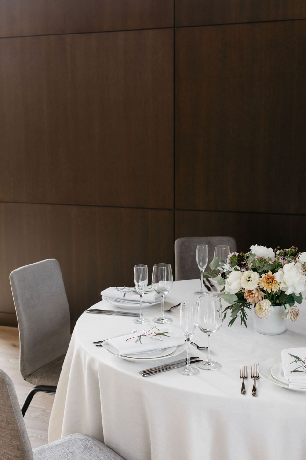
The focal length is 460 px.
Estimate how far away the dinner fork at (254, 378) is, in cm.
137.4
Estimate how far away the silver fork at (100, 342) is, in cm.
162.6
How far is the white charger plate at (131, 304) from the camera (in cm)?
199.8
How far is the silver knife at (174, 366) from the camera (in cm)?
140.2
